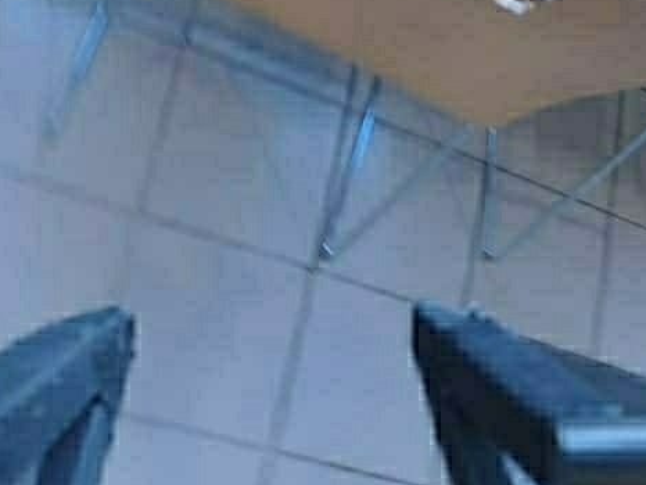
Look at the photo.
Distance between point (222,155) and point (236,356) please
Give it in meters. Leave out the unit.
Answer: 0.30
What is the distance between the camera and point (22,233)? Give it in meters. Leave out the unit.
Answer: 1.23
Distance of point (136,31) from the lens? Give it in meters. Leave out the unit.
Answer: 1.36
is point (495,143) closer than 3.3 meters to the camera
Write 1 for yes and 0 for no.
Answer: 1
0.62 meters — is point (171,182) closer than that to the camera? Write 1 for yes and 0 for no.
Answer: 0
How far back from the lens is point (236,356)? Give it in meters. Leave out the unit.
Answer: 1.30
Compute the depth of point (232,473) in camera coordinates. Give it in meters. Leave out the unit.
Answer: 1.26
